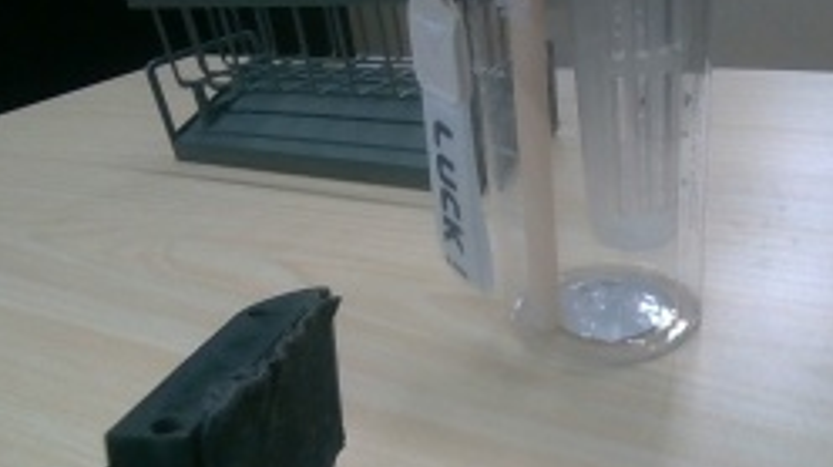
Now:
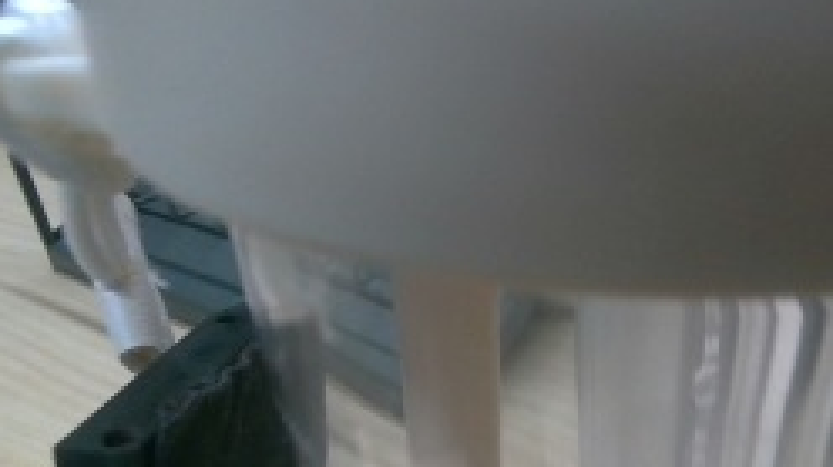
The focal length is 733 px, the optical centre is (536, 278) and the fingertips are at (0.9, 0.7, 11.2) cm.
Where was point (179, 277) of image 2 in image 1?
[275, 142]
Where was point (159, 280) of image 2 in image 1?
[263, 146]
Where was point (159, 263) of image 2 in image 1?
[259, 136]
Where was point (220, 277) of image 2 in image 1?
[306, 137]
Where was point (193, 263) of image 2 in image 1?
[283, 133]
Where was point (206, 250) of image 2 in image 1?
[292, 125]
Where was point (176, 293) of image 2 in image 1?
[278, 150]
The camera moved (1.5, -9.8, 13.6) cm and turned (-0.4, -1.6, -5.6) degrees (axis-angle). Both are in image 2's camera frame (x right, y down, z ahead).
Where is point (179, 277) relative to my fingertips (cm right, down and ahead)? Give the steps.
Match in image 1: (275, 142)
Lens distortion: small
With the camera's turn undone = (275, 142) rotated by (0.4, 1.6, 5.6) degrees = (312, 114)
Shift in y = 114 - 277 = -163 px
Pixels from centre = 114 - 278 = -164 px
Depth = (focal length * move down - pixels from centre * move ahead) / shift = (733 * (-9.8) - (-164) * 13.6) / (-163) = (-7183.4 - (-2230.4)) / (-163) = -4953 / (-163) = 30.4 cm
Right of the camera = (x - centre x) * depth / focal length = (179 - 536) * 30.4 / 733 = -14.8 cm
Down from the camera = (y - centre y) * depth / focal length = (277 - 278) * 30.4 / 733 = 0.0 cm
Offset = (right, down, depth) - fingertips = (-14.8, 0.0, 30.4) - (0.9, 0.7, 11.2) = (-15.7, -0.7, 19.2) cm
Between the fingers? no
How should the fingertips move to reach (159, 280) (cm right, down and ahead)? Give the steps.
Match in image 1: (263, 146)
Lens distortion: small
With the camera's turn undone = (263, 146) rotated by (0.4, 1.6, 5.6) degrees = (300, 117)
Shift in y = 117 - 280 = -163 px
Pixels from centre = 117 - 278 = -161 px
Depth = (focal length * move down - pixels from centre * move ahead) / shift = (733 * (-9.8) - (-161) * 13.6) / (-163) = (-7183.4 - (-2189.6)) / (-163) = -4993.8 / (-163) = 30.6 cm
Right of the camera = (x - centre x) * depth / focal length = (159 - 536) * 30.6 / 733 = -15.7 cm
Down from the camera = (y - centre y) * depth / focal length = (280 - 278) * 30.6 / 733 = 0.1 cm
Offset = (right, down, depth) - fingertips = (-15.7, 0.1, 30.6) - (0.9, 0.7, 11.2) = (-16.6, -0.6, 19.4) cm
Between the fingers? no
